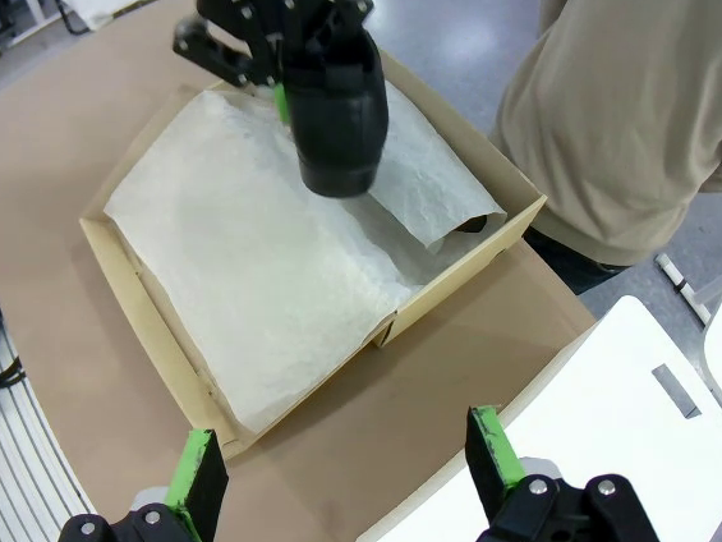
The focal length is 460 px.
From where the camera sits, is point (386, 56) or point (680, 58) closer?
point (680, 58)

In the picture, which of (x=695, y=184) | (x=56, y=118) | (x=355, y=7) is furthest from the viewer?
(x=56, y=118)

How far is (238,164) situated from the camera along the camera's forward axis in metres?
0.45

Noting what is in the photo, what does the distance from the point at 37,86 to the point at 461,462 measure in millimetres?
864

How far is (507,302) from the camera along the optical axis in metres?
0.53

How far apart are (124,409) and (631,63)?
683 millimetres

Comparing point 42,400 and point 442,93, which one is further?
point 442,93

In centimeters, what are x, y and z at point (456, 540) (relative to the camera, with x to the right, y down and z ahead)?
(8.9, 24.6, 36.8)

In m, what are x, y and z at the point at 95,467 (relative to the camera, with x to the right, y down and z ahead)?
(-0.285, 0.211, 0.408)

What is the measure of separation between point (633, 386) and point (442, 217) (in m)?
0.26

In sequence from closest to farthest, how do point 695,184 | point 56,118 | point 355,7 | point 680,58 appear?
point 355,7
point 680,58
point 695,184
point 56,118

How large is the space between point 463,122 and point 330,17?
0.917 ft

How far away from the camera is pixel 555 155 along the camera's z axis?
0.60 m

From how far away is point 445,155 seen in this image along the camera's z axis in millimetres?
488

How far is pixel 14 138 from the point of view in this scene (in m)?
0.58

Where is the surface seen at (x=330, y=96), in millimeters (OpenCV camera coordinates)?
(-18, -108, 272)

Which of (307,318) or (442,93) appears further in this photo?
(442,93)

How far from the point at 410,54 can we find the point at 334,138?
203.2 cm

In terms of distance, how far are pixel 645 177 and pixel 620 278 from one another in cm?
116.5

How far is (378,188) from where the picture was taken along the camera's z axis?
46.9cm

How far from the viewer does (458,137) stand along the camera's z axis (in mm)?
515

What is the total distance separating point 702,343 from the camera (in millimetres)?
526

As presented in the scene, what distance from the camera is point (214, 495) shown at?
11.5 centimetres
